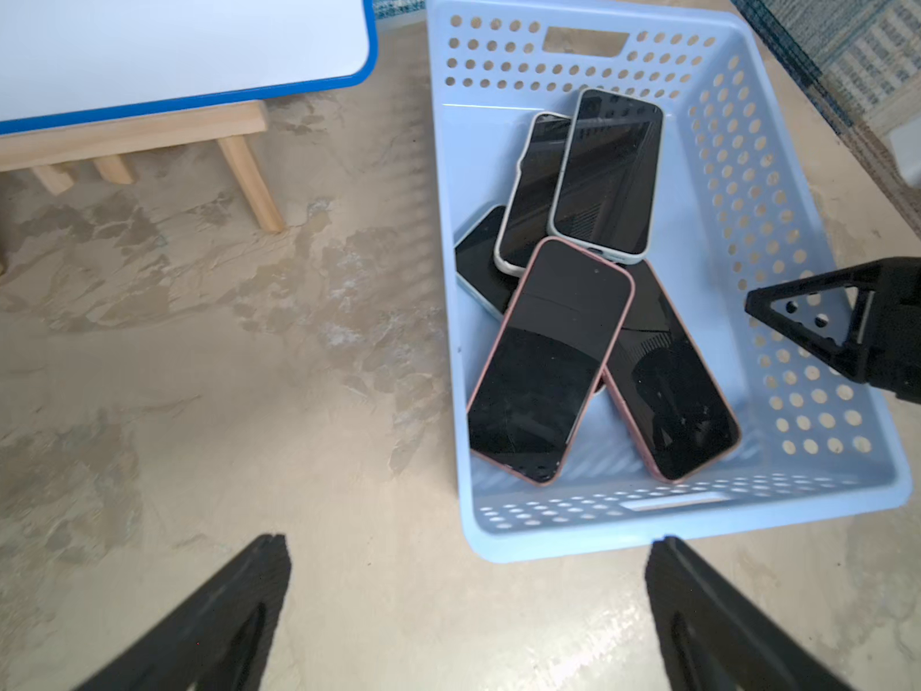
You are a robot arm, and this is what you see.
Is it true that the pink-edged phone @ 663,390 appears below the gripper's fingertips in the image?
No.
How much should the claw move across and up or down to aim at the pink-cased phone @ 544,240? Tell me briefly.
It needs 5cm to the right and 2cm up.
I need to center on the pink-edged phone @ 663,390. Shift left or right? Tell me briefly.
Easy: right.
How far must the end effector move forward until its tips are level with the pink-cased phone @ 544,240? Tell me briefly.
About 22cm.
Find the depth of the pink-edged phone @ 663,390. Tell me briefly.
Close to 27cm.
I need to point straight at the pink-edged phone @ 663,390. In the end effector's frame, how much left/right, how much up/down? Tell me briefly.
The gripper should go 14cm to the right and 7cm down.
